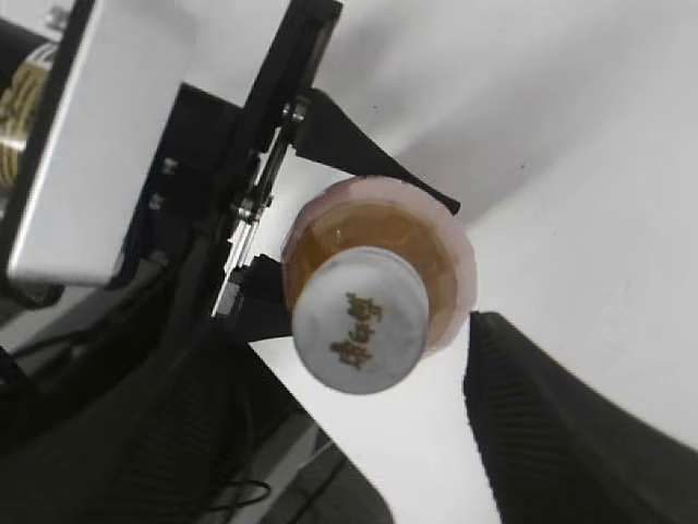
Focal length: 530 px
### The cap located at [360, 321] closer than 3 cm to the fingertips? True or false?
True.

